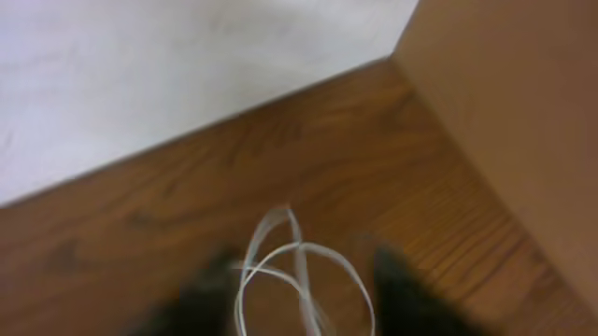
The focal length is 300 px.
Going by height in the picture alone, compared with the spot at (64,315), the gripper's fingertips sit higher.
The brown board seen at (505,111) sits 33.2 centimetres from the gripper's fingertips.
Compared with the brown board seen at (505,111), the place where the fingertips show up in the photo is lower.
